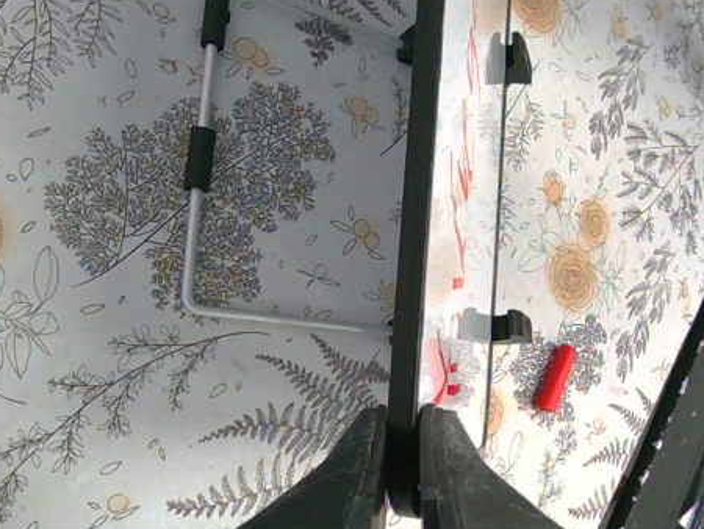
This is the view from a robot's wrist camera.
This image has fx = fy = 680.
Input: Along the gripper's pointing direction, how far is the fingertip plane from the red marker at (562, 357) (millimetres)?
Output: 163 millimetres.
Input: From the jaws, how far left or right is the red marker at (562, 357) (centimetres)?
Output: Right: 8.4 centimetres.
